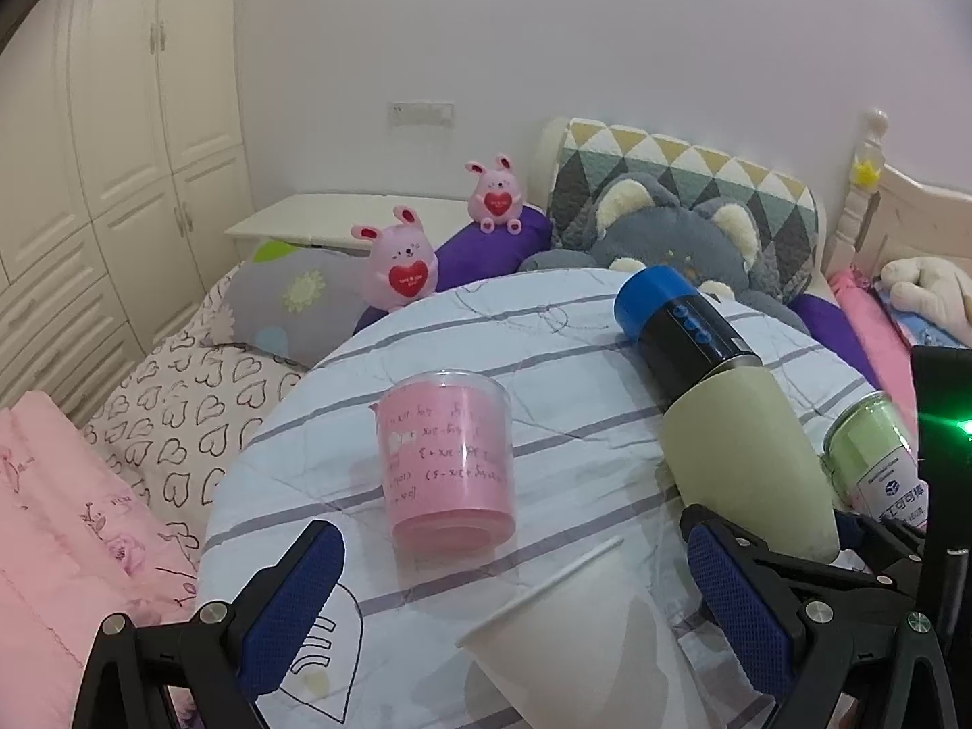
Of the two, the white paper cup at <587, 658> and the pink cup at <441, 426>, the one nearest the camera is the white paper cup.
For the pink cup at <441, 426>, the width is 5.8 centimetres.
